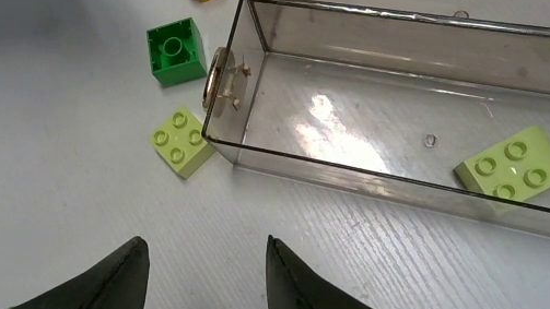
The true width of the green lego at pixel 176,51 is 35 mm.
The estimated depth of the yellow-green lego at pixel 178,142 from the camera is 265 mm.
